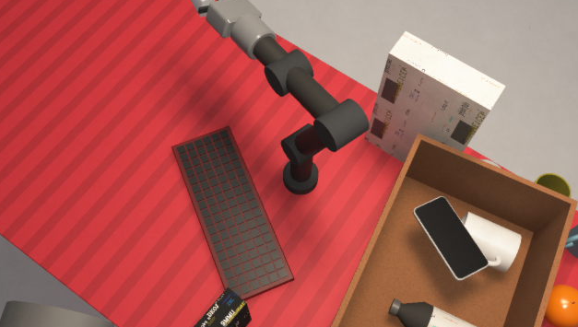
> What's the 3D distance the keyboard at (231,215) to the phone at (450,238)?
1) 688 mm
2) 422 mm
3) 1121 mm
2
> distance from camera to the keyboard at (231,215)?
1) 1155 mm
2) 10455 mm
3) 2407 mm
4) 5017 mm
1
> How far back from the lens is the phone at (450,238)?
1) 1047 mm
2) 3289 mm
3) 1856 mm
1
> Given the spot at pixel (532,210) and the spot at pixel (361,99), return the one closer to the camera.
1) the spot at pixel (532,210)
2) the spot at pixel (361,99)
1
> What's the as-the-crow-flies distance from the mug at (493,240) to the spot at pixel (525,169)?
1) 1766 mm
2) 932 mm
2
